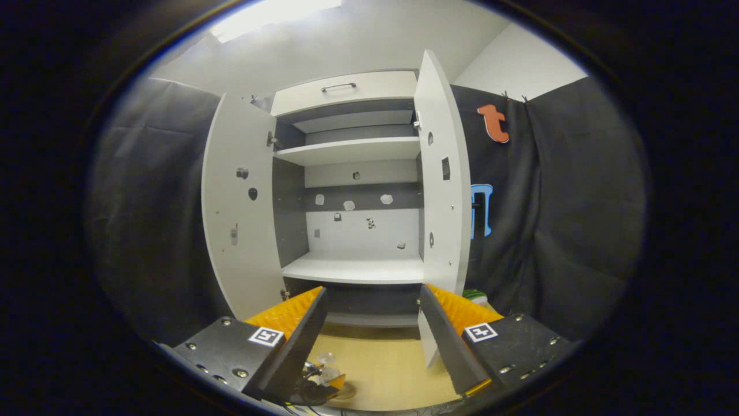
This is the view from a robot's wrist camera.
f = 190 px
The point at <381, 128> — depth?
[A] 159 millimetres
[B] 344 millimetres
[C] 74 millimetres
[D] 743 millimetres
[D] 743 millimetres
Does the point at <465, 226> or the point at <253, 244> sit farther from the camera?
[A] the point at <465, 226>
[B] the point at <253, 244>
[B] the point at <253, 244>
How far does the point at <470, 137> lie from the point of view of this shot?
[A] 394 millimetres
[B] 100 millimetres
[C] 783 millimetres
[D] 198 millimetres
[C] 783 millimetres
How far does the camera sit from the point at <451, 137>?
[A] 237 millimetres
[B] 157 millimetres
[A] 237 millimetres
Who is nearer to the camera, the point at <337, 230> or the point at <409, 331>?
[A] the point at <337, 230>
[B] the point at <409, 331>
[B] the point at <409, 331>
Can you estimate how far the point at <409, 331> is from the point at <381, 128>?
[A] 983 millimetres
[B] 4089 millimetres
[C] 482 millimetres
[D] 2005 millimetres
[A] 983 millimetres
